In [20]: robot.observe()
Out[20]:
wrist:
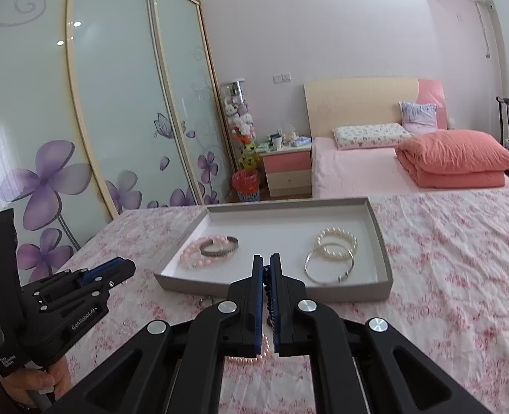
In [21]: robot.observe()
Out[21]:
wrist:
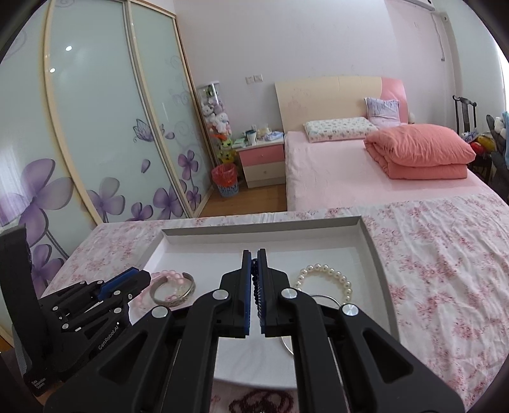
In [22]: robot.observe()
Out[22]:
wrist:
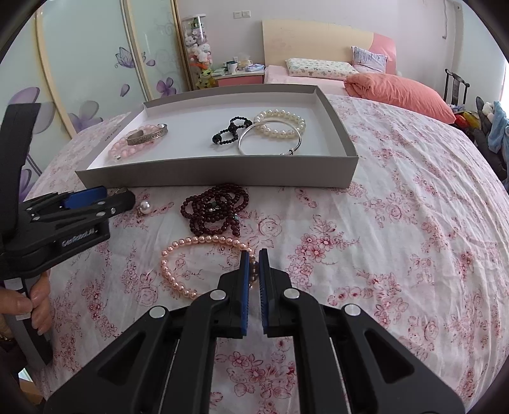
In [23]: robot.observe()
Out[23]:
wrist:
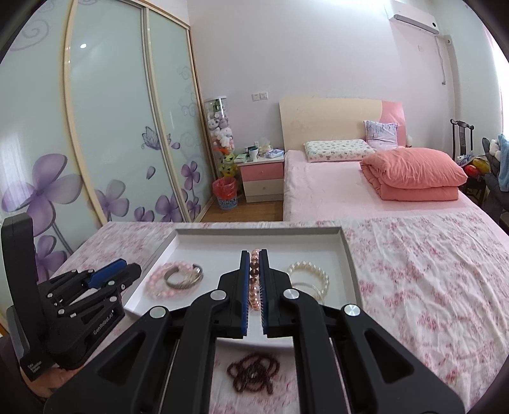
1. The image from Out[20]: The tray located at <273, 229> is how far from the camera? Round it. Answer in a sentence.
The scene depth at the tray located at <273, 229> is 41 centimeters.
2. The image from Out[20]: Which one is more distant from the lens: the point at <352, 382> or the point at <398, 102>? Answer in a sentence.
Of the two, the point at <352, 382> and the point at <398, 102>, the farther is the point at <398, 102>.
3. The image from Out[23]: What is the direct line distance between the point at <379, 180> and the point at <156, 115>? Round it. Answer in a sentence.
As the crow flies, the point at <379, 180> to the point at <156, 115> is 167 centimeters.
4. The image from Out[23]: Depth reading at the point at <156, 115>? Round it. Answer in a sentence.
The point at <156, 115> sits 129 centimeters from the camera.
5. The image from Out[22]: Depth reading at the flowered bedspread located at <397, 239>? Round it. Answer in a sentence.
From the lens, the flowered bedspread located at <397, 239> is about 12 centimeters away.
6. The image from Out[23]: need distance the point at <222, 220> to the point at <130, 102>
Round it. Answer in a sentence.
In the real scene, the point at <222, 220> and the point at <130, 102> are separated by 135 centimeters, point to point.
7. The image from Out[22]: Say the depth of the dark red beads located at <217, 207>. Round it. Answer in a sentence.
The scene depth at the dark red beads located at <217, 207> is 15 centimeters.
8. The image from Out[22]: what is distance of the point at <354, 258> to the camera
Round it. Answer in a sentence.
The camera sees the point at <354, 258> at a depth of 12 centimeters.
